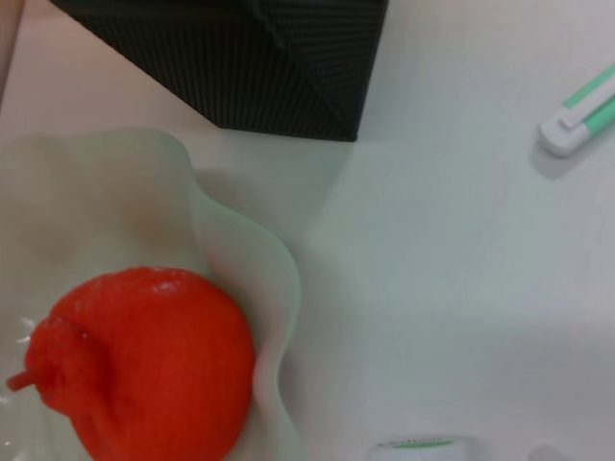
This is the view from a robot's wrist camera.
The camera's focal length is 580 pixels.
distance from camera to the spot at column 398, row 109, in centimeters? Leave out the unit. 25.2
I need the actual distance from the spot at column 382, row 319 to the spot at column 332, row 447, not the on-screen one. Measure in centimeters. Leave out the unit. 5.4
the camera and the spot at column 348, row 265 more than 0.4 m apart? Nope.
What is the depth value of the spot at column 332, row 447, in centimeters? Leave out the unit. 23.4
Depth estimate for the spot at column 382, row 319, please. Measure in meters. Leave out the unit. 0.237
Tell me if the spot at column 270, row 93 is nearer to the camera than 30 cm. Yep.
